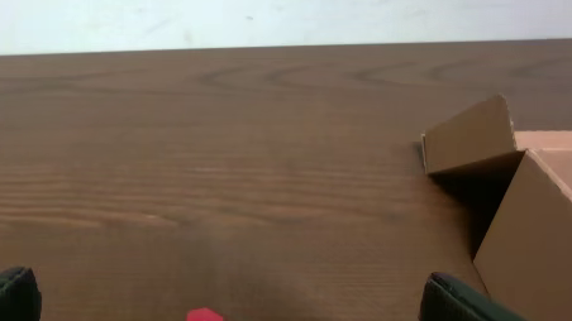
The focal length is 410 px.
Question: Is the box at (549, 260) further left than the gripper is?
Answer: no

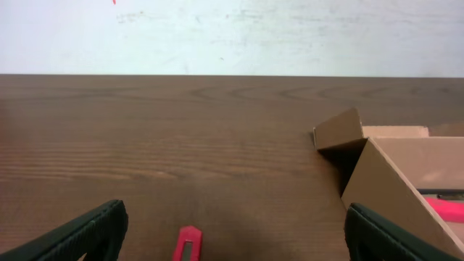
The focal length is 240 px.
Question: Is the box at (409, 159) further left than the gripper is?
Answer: no

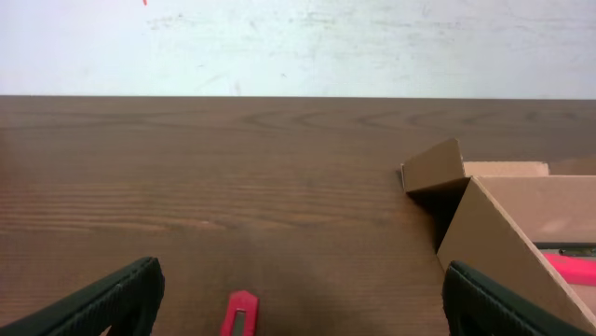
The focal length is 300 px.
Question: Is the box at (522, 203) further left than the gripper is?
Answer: no

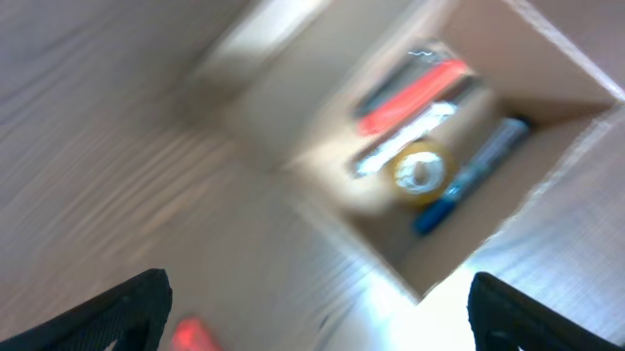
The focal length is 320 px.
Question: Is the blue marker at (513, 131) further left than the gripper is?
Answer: no

